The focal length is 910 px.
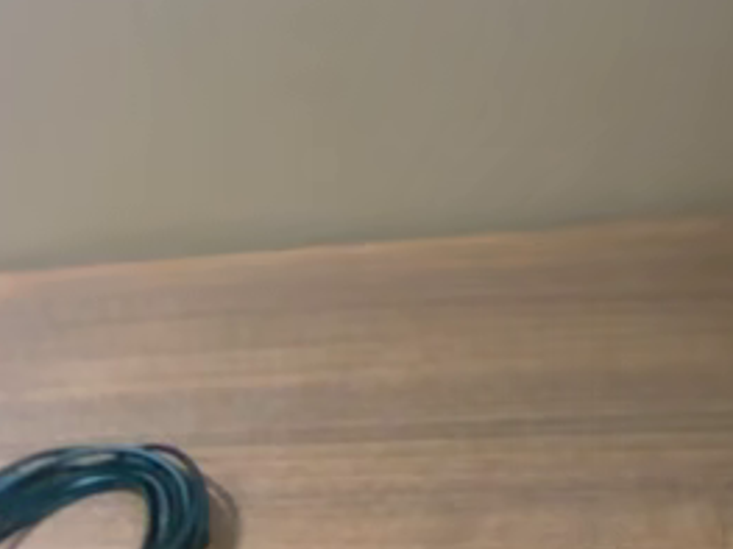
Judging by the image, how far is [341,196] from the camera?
64.8 centimetres

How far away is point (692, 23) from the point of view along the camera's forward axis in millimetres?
562

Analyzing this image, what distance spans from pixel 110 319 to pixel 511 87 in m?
0.303

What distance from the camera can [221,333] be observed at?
0.559m

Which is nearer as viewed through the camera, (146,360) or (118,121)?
(146,360)

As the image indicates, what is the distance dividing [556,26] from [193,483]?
1.191 ft

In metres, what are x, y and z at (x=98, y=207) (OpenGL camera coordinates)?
(-0.194, 0.049, -0.680)

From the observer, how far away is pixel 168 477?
1.349ft

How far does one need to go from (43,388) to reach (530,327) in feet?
0.913

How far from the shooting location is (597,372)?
45.5 centimetres

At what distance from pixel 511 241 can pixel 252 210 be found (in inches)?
7.47

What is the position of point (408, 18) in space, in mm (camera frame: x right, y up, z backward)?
(28, 167, -587)

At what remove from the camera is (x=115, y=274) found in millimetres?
665

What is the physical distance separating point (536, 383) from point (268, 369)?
0.150m

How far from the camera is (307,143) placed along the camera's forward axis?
2.083 ft

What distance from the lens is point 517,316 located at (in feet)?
1.701

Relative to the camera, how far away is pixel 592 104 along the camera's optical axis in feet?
1.947

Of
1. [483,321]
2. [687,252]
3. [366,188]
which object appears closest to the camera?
[483,321]

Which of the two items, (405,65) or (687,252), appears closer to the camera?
(687,252)

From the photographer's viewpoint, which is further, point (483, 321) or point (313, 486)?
point (483, 321)

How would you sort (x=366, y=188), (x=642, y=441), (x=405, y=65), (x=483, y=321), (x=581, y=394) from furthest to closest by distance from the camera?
1. (x=366, y=188)
2. (x=405, y=65)
3. (x=483, y=321)
4. (x=581, y=394)
5. (x=642, y=441)

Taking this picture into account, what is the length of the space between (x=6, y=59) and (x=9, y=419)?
0.877 ft

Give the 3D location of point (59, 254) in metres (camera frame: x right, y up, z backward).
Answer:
(-0.228, 0.015, -0.702)
